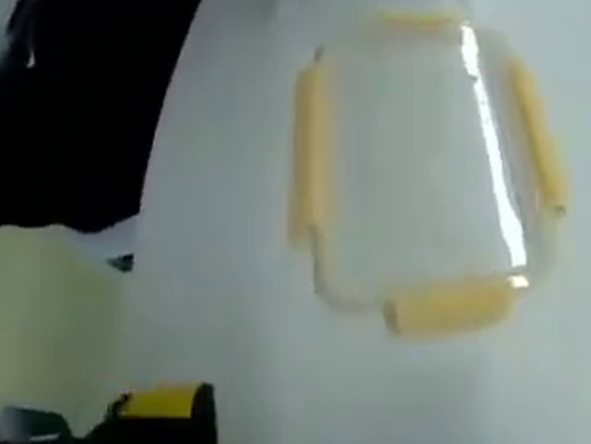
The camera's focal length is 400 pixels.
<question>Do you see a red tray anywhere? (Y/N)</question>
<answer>N</answer>
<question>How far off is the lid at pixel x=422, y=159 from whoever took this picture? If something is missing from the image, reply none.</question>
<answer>9.2 inches</answer>
